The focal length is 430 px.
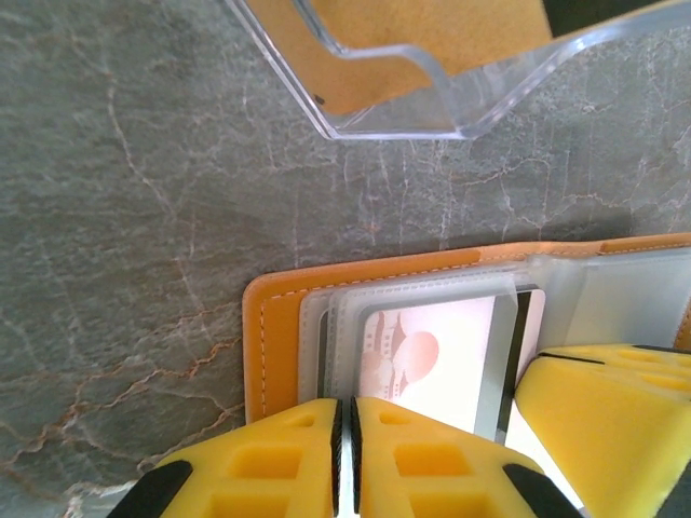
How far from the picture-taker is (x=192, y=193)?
0.07 metres

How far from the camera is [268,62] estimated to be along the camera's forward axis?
0.226ft

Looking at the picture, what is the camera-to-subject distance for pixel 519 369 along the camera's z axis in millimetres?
114

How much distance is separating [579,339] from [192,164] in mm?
116

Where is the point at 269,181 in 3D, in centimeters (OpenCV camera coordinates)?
(-1.3, -1.4, 7.6)

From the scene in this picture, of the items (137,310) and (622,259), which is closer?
(137,310)

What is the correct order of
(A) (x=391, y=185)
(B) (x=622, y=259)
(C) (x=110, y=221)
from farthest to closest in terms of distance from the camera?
(B) (x=622, y=259) → (A) (x=391, y=185) → (C) (x=110, y=221)

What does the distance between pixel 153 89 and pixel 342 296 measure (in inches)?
1.90

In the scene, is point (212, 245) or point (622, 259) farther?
point (622, 259)

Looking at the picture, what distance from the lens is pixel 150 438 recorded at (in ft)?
0.27

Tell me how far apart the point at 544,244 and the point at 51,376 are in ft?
0.38

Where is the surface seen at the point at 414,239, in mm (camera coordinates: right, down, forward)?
(17, -5, 96)

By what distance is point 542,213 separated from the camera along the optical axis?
11.4 centimetres

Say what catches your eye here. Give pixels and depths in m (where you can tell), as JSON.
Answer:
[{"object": "clear stand", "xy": [410, 97]}, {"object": "pale dark-striped card", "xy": [432, 356], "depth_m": 0.100}, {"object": "open card holder", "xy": [275, 345], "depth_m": 0.084}]

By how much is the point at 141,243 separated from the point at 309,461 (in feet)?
0.14

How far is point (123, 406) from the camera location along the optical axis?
0.255ft

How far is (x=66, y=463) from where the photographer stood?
0.251 ft

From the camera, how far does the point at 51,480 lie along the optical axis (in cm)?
7.6
